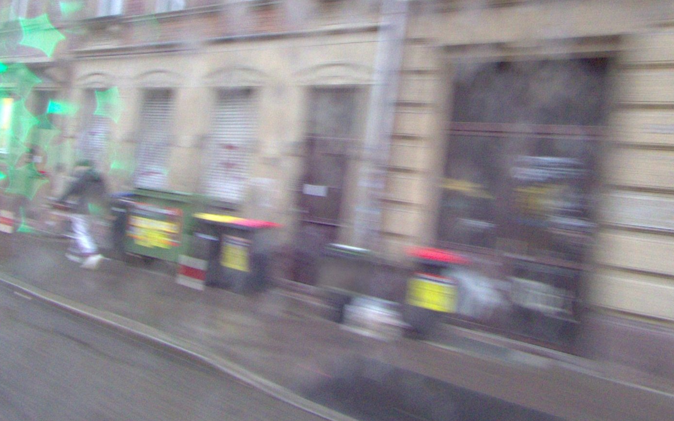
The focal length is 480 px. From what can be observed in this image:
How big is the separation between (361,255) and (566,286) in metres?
2.53

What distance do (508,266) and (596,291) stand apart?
1022 millimetres

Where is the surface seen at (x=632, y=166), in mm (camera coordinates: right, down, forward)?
(3209, -454, 5239)

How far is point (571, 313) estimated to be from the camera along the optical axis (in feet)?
19.2

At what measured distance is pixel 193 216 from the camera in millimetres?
7624

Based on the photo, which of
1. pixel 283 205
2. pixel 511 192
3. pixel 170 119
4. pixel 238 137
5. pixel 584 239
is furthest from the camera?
pixel 170 119

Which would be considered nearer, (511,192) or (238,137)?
(511,192)

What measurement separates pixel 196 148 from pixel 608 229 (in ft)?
21.4

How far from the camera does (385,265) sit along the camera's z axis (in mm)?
6606

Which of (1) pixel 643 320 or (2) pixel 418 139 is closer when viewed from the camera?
(1) pixel 643 320

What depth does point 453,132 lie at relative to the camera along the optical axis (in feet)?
21.7

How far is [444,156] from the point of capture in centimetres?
667

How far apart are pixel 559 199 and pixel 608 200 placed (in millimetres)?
525

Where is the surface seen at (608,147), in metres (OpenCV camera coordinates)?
(3.23, -0.72, 5.75)

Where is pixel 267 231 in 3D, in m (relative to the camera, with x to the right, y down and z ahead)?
(-1.03, 0.31, 7.09)

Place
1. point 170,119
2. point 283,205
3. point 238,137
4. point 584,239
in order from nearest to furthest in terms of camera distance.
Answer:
point 584,239, point 283,205, point 238,137, point 170,119

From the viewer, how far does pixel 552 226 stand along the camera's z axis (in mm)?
5999

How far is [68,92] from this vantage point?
419 inches

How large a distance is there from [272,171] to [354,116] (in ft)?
6.48

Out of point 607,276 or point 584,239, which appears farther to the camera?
point 584,239

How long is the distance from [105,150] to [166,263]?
3.03 m

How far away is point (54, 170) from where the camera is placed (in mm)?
10815

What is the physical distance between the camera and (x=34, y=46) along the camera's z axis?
11505mm
